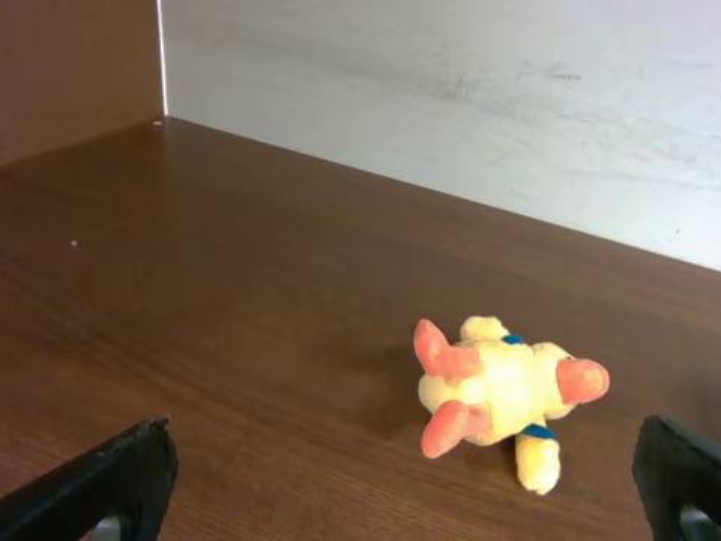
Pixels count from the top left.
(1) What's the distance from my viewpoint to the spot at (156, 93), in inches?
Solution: 28.6 inches, roughly.
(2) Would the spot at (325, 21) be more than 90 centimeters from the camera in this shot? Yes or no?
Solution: no
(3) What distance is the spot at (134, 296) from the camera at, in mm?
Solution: 392 millimeters or so.
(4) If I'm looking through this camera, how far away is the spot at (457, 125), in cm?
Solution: That's 58.5 centimeters.
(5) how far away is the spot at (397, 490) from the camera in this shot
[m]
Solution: It's 0.271 meters away.
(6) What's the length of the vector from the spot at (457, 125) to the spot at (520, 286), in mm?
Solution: Around 231 millimeters, point to point.
